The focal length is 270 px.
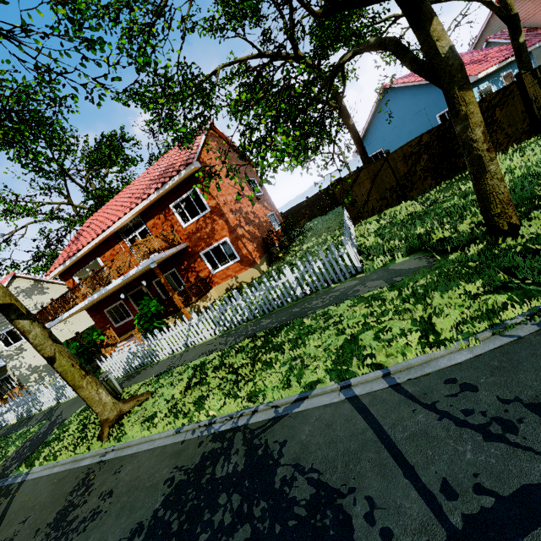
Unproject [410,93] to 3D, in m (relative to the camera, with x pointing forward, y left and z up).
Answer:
(20.33, -10.51, 13.31)

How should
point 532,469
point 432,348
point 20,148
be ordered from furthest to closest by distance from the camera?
point 20,148, point 432,348, point 532,469

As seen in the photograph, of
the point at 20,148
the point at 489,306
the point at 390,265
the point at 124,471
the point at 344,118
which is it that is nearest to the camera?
the point at 489,306

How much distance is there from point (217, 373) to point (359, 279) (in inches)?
180

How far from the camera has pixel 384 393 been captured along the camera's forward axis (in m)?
3.74

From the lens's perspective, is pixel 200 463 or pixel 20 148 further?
pixel 20 148

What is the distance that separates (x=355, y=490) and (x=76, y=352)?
17.2 metres

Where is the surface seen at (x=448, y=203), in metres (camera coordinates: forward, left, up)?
(8.60, -5.66, 2.14)

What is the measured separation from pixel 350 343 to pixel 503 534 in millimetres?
3202

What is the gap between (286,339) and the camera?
6.62m

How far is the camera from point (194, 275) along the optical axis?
1579 cm

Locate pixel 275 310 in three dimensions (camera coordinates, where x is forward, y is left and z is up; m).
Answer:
(8.98, -0.15, -1.33)

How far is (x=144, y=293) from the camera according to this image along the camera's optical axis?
18.4 metres

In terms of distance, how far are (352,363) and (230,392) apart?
283 cm

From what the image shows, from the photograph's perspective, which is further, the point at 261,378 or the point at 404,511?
the point at 261,378

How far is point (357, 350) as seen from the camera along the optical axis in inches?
191

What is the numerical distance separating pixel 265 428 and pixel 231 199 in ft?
44.1

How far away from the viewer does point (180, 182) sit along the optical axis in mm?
14039

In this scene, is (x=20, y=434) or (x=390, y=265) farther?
(x=20, y=434)

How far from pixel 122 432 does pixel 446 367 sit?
739 centimetres

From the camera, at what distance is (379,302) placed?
5.86 meters

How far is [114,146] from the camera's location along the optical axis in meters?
24.2

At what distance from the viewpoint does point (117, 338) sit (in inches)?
642
